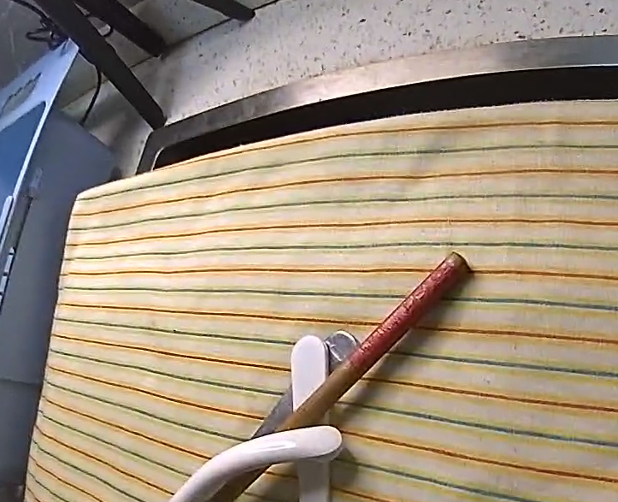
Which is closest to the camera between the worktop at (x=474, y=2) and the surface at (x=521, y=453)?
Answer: the surface at (x=521, y=453)
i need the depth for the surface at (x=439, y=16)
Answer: about 26.4 cm
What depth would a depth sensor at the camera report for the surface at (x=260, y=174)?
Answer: about 22.7 cm
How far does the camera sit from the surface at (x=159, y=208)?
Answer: about 26.2 cm
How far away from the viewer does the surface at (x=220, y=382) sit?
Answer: about 19.7 cm
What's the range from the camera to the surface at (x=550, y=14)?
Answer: about 22.7 cm
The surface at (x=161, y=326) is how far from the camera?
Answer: about 22.9 cm
